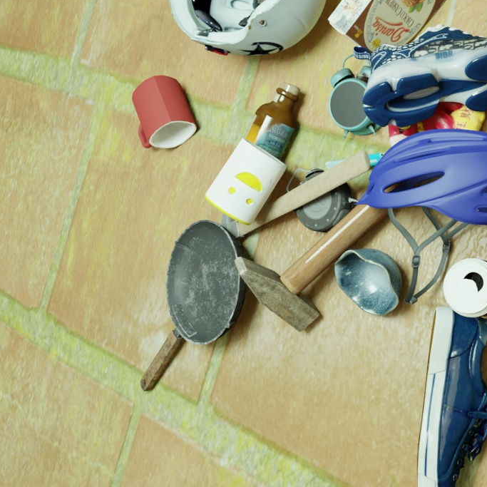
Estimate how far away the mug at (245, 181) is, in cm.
98.7
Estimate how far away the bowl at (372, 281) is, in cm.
93.7
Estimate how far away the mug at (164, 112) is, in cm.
116.1
